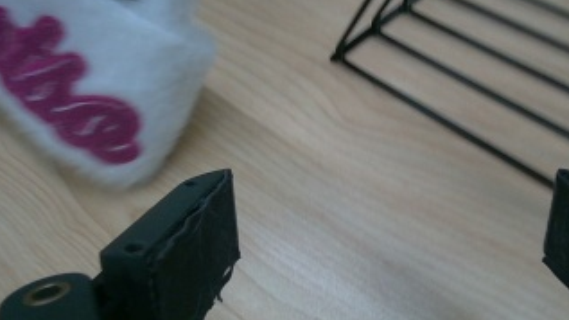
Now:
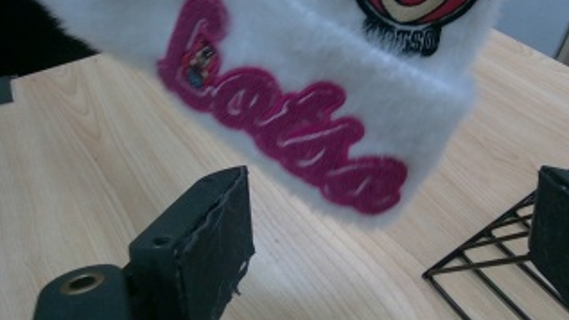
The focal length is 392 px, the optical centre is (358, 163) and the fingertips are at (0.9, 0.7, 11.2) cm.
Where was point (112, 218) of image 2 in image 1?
out of view
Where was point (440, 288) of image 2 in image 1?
[356, 66]
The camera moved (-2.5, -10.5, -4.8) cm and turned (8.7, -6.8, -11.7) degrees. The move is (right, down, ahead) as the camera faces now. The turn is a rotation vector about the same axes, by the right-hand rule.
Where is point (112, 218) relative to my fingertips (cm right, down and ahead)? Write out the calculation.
Same point in image 1: out of view, so can't triangulate
Estimated depth ≈ 29.2 cm
Right of the camera ≈ -18.5 cm
Down from the camera ≈ 4.2 cm
From the fingertips = (right, down, depth) - fingertips = (-18.5, 4.2, 29.2) - (0.9, 0.7, 11.2) = (-19.4, 3.5, 18.0) cm
Between the fingers? no
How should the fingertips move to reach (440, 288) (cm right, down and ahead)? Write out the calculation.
Same point in image 1: (356, 66)
Lens distortion: small
With the camera's turn undone = (356, 66) rotated by (-8.7, 6.8, 11.7) degrees = (415, 133)
Parallax in y = 133 - 288 = -155 px
Pixels from centre = 133 - 163 = -30 px
Depth = (focal length * move down - pixels from centre * move ahead) / parallax = (392 * (-10.5) - (-30) * (-4.8)) / (-155) = (-4116 - 144) / (-155) = -4260 / (-155) = 27.5 cm
Right of the camera = (x - centre x) * depth / focal length = (440 - 358) * 27.5 / 392 = 5.8 cm
Down from the camera = (y - centre y) * depth / focal length = (288 - 163) * 27.5 / 392 = 8.8 cm
From the fingertips = (right, down, depth) - fingertips = (5.8, 8.8, 27.5) - (0.9, 0.7, 11.2) = (4.9, 8.1, 16.3) cm
Between the fingers? no
